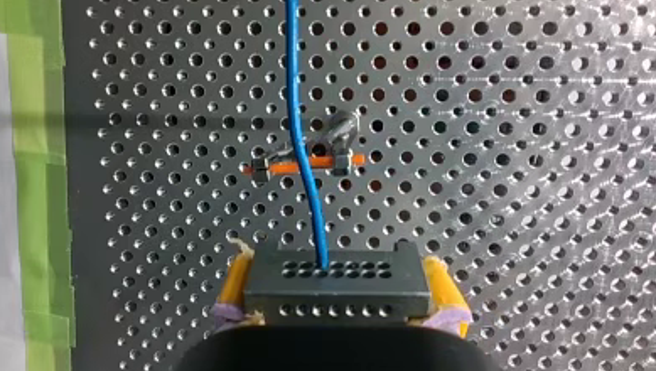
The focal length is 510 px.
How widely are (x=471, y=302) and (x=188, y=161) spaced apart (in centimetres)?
21.4

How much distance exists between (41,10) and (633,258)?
0.414m

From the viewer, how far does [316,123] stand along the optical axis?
1.093 ft

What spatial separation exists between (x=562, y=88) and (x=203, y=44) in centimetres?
22.3

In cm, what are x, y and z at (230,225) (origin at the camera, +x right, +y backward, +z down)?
(-6.8, -35.0, 2.7)

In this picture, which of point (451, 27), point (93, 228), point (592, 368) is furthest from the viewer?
point (93, 228)

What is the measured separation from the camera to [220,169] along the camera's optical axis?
1.127 feet

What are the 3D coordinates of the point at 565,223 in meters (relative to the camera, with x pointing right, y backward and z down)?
(0.150, -0.319, 0.024)

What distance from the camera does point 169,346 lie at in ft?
1.246

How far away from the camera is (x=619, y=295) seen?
323 millimetres

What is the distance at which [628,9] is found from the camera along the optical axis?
11.48 inches

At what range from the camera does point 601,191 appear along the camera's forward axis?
0.314 metres

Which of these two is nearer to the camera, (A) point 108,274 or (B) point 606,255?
(B) point 606,255

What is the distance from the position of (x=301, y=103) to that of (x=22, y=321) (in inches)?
10.86

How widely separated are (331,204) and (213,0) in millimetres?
149

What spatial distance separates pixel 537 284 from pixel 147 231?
0.268 meters

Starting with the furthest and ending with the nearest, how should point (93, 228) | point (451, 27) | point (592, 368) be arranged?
point (93, 228)
point (592, 368)
point (451, 27)

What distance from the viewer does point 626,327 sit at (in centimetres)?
32.8

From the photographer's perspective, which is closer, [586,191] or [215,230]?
[586,191]

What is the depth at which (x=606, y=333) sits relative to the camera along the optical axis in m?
0.329

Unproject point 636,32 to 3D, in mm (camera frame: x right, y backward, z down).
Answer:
(177, -293, -88)

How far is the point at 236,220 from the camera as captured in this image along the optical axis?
1.145ft

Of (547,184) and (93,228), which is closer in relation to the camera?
(547,184)
